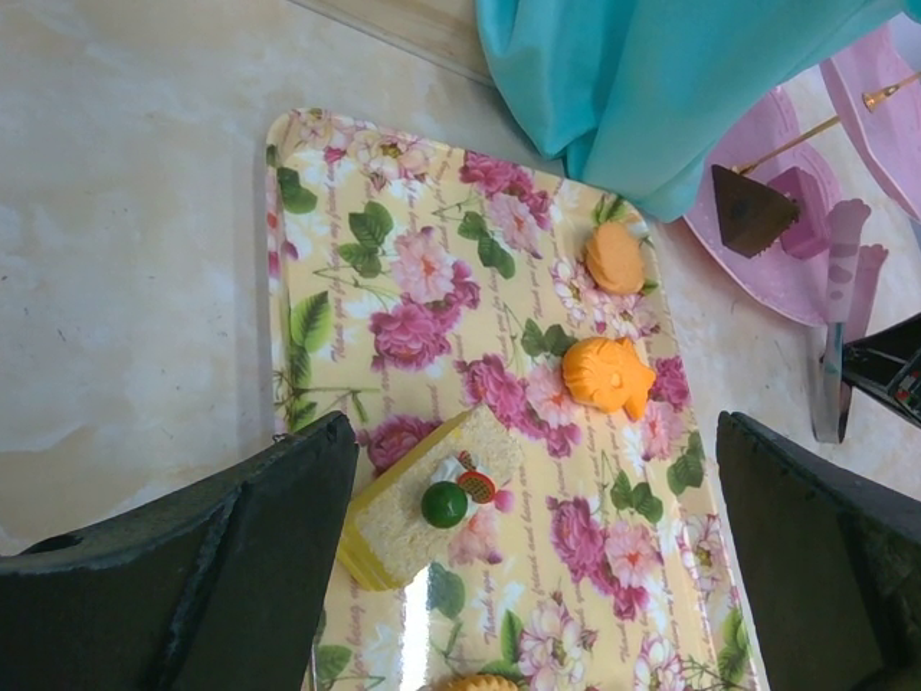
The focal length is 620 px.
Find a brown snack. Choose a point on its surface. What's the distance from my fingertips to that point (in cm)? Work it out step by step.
Where the fingertips would meet: at (533, 426), depth ≈ 14.9 cm
Brown snack: at (754, 208), depth ≈ 43.5 cm
Ahead = object depth - fingertip depth = 43.5 - 14.9 = 28.6 cm
Right of the fingertips ≈ 15.5 cm
Down from the fingertips ≈ -11.6 cm
Distance = sqrt(ahead^2 + right^2 + down^2) = sqrt(28.6^2 + 15.5^2 + (-11.6)^2) = 34.5 cm
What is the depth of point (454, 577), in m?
0.23
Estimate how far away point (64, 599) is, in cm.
5.8
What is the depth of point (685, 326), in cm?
38.0
